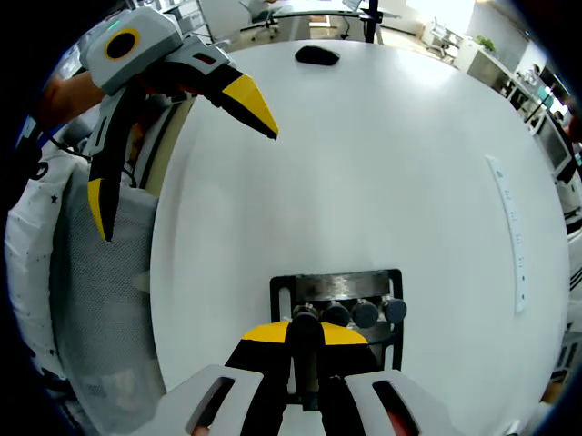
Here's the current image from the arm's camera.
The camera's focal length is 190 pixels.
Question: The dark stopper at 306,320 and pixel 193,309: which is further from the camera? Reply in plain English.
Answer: That would be pixel 193,309.

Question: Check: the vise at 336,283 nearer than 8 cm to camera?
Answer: No.

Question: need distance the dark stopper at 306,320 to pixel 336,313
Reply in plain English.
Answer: The distance is about 2.2 cm.

